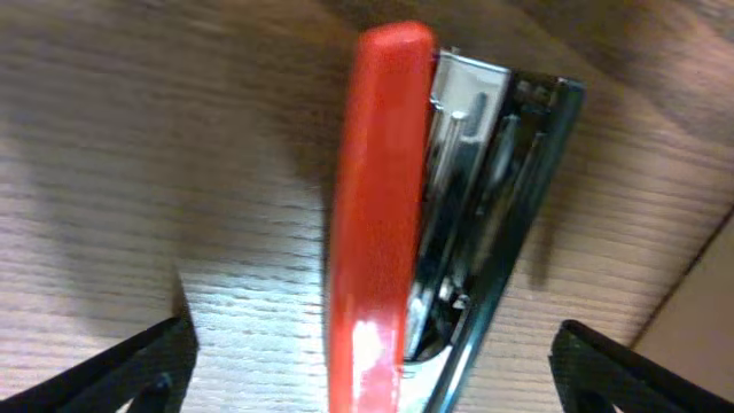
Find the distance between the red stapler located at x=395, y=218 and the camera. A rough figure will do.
0.07 m
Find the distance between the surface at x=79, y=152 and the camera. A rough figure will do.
0.07 m
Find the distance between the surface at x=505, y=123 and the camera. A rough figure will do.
0.07 m
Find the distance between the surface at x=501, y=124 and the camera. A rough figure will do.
0.07 m
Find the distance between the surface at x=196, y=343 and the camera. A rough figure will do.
0.10 m
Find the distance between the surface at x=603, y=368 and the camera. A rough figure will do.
0.07 m
